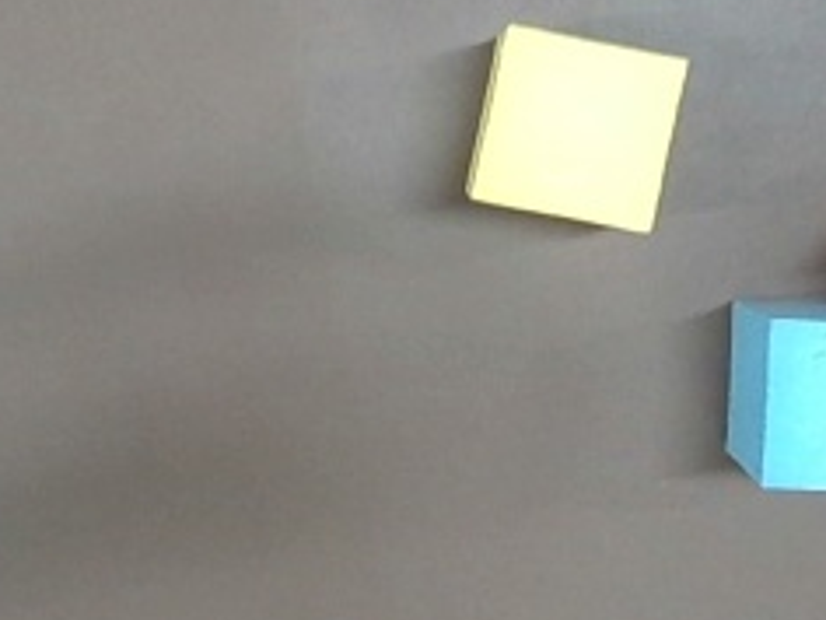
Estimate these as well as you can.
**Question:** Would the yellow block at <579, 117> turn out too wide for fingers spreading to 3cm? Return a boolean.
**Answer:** True

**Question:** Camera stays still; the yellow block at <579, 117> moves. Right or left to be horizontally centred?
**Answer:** Left

